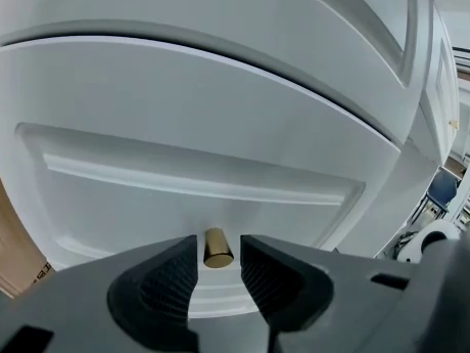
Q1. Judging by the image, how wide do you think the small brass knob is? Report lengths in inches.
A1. 0.8 inches.

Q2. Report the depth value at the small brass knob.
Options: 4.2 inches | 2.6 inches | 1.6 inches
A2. 4.2 inches

